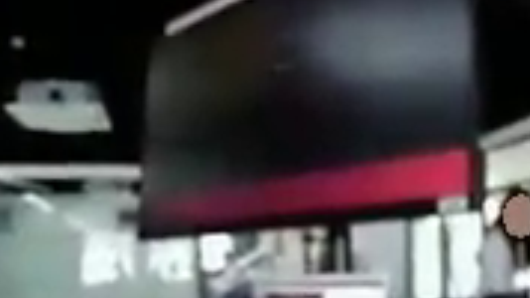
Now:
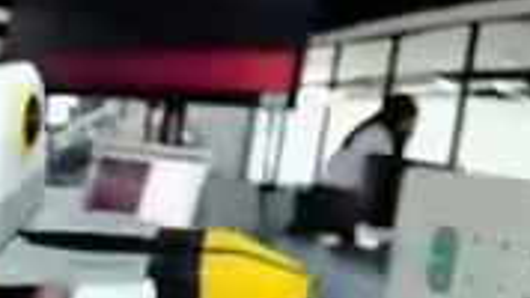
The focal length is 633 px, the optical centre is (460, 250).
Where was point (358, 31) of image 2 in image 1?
[500, 136]
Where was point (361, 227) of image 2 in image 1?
out of view
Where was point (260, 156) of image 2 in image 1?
[427, 273]
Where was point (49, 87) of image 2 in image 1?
[198, 232]
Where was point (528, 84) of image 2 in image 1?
out of view
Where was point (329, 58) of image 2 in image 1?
hidden
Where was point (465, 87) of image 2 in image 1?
out of view
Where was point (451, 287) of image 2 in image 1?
out of view
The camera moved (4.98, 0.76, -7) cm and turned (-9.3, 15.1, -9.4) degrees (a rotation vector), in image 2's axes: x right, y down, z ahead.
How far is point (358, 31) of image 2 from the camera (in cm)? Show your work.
Match in image 1: (500, 136)
Lens distortion: too large to triangulate
Depth by eye ≈ 540.5 cm
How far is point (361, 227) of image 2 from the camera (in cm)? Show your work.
Match in image 1: out of view, so can't triangulate
Depth by eye ≈ 296.5 cm
